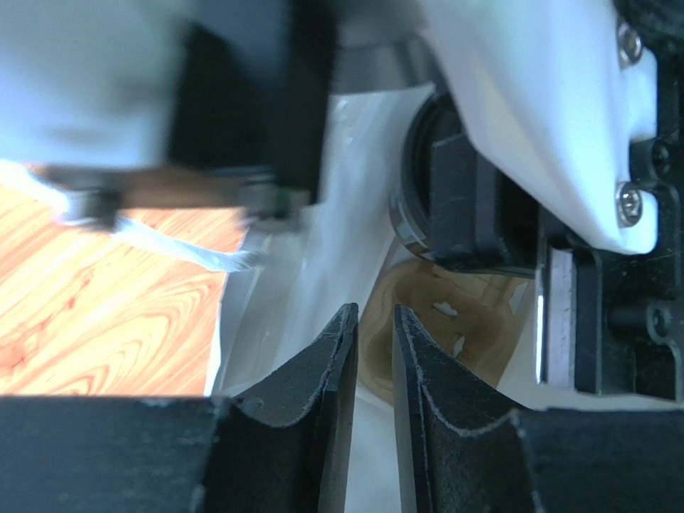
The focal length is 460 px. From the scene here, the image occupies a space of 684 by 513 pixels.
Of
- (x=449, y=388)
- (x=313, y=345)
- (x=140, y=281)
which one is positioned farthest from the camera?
(x=140, y=281)

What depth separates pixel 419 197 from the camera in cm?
19.3

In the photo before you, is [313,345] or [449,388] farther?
[313,345]

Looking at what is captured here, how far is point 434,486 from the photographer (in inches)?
2.22

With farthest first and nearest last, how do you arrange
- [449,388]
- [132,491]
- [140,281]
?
[140,281]
[449,388]
[132,491]

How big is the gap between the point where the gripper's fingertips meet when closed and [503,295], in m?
0.223

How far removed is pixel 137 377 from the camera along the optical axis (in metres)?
0.403

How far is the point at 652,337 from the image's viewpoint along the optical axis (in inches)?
2.28

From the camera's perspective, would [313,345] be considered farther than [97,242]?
No

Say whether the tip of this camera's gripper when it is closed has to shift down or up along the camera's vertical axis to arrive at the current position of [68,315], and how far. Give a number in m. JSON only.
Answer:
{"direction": "down", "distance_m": 0.031}

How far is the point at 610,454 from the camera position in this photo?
0.030 meters

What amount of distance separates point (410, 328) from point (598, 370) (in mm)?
61

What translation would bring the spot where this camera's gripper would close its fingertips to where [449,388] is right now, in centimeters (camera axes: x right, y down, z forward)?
(0.9, 0.3, -6.7)

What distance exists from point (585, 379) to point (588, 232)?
2.0 cm

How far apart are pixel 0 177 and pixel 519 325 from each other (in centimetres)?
46.9

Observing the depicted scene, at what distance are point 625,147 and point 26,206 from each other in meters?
0.492

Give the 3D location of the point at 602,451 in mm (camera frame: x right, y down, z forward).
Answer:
(18, 13, 30)

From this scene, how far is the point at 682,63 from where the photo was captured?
0.063 meters

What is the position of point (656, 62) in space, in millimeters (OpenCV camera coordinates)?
(46, -28, 64)

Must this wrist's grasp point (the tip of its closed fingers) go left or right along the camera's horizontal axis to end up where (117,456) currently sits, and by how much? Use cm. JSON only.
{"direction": "left", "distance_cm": 2.6}

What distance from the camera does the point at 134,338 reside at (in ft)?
1.332

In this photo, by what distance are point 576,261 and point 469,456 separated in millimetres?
35

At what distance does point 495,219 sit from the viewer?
7.0 cm

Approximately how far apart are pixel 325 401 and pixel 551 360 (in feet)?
0.119

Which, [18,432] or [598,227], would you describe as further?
[598,227]

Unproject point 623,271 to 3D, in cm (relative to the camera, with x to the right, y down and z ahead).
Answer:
(4.1, 0.2, 6.3)

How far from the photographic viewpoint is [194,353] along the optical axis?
15.62 inches
